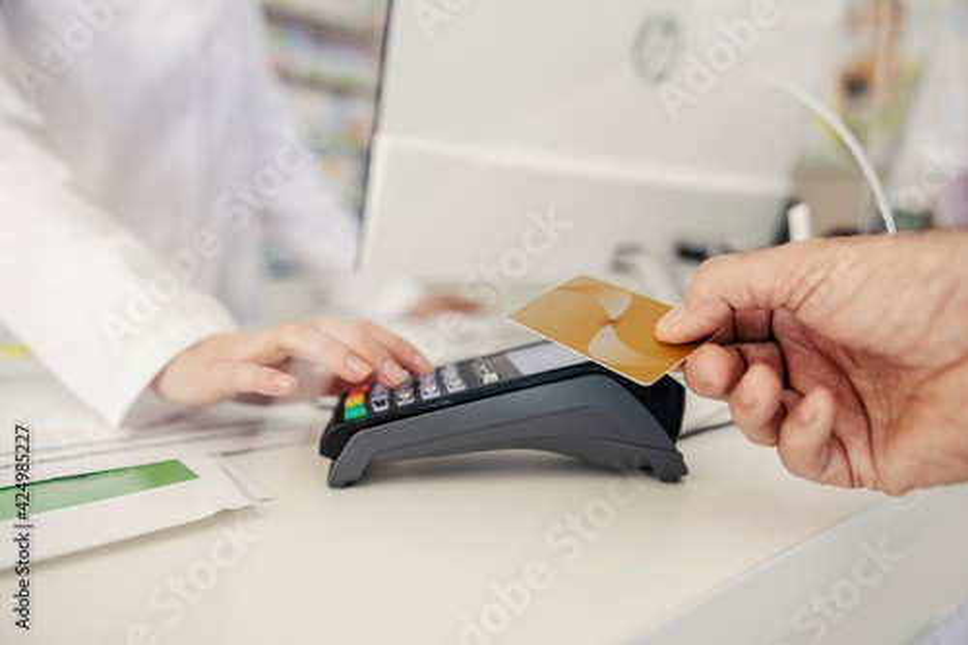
Prompt: How long is the payment terminal located at (510, 417) physically?
Response: About 163 mm

Prompt: Find the real distance, not the image one, between the gold credit card located at (606, 328) and the payment terminal located at (510, 417).
Response: About 60 mm

Prompt: Compute the depth of the gold credit card located at (606, 328) in camera coordinates.
Response: About 375 mm

